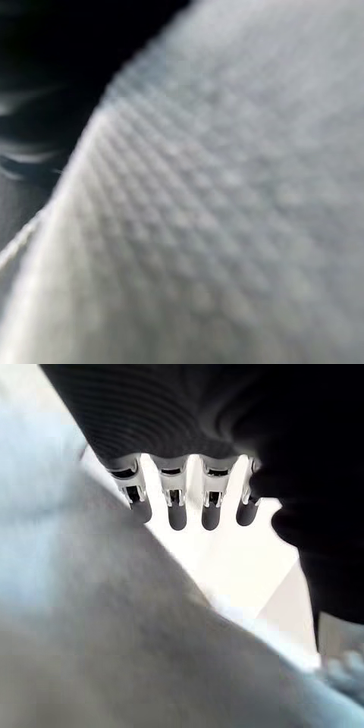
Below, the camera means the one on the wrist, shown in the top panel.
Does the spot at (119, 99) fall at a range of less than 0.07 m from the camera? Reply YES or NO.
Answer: YES
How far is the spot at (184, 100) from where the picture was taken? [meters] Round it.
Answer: 0.05 m
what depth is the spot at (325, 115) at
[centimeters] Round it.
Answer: 4 cm
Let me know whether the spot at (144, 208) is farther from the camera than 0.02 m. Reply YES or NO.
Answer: YES
